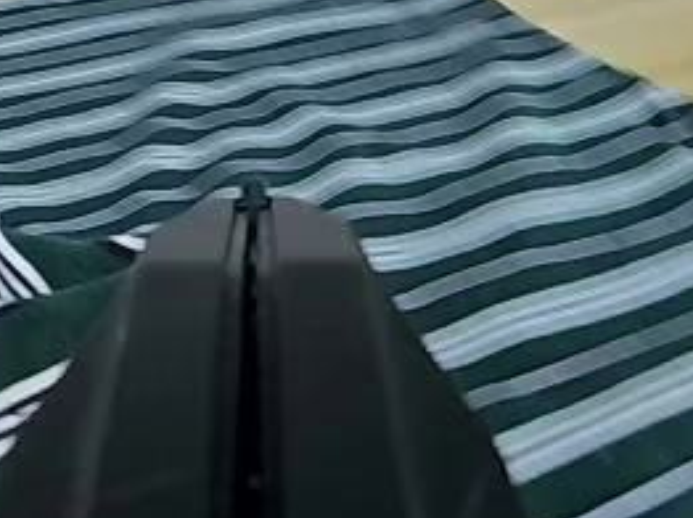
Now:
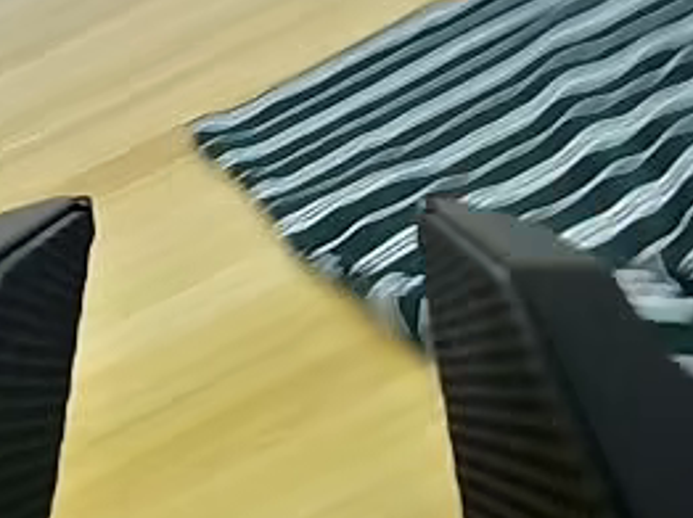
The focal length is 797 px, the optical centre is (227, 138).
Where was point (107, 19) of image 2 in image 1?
out of view
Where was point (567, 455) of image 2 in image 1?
on the gripper
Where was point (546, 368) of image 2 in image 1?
on the gripper
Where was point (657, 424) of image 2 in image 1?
on the gripper
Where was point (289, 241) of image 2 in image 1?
out of view
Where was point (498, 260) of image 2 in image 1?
on the gripper
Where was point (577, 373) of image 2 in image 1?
on the gripper
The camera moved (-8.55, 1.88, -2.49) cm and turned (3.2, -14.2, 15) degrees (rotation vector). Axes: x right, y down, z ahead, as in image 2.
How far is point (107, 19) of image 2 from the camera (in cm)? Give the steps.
Match in image 1: out of view, so can't triangulate
Estimated depth ≈ 54.3 cm
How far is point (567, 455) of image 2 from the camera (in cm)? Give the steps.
Match in image 1: it moves with the camera, so can't triangulate
Estimated depth ≈ 5.9 cm
